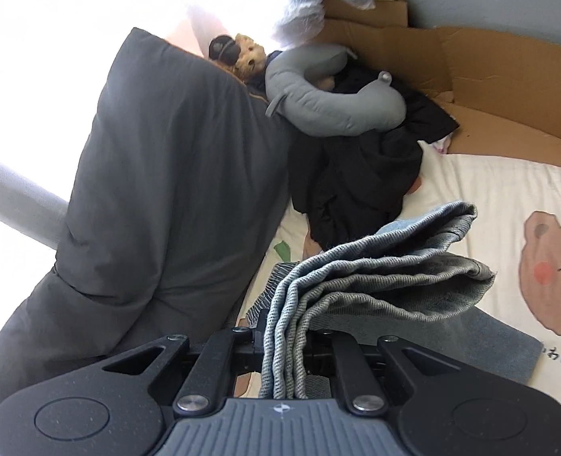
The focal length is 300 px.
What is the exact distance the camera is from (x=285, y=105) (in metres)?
0.511

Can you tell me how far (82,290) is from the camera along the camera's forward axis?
1.495 feet

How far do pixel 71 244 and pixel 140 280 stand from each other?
15.2 cm

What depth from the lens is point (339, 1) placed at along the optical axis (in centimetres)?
45.9

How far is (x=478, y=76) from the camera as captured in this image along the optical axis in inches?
17.92

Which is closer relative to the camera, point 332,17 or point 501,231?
point 501,231

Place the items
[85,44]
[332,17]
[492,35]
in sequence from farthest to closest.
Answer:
[332,17] > [85,44] > [492,35]

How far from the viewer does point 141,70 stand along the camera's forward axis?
44.4cm

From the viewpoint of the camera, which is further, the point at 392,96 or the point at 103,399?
the point at 392,96

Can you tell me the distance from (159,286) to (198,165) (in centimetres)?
23.9

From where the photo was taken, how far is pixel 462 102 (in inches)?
21.59

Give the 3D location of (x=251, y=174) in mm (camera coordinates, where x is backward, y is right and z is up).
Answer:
(-559, -55, 101)

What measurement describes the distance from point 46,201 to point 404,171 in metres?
0.664

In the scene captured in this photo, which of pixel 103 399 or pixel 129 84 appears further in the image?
pixel 129 84

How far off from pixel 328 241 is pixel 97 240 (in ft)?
1.400

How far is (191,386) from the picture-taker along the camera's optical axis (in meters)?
0.060

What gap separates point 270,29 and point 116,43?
321 mm

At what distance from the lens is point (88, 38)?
1.359 feet

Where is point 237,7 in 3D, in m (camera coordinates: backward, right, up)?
(-0.516, -0.096, 0.480)

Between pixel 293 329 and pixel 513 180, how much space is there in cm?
53.6

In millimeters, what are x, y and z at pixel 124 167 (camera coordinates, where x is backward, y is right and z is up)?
(-465, -271, 109)

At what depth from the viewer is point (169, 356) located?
0.238 feet

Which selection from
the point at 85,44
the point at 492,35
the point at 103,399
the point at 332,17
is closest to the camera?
the point at 103,399
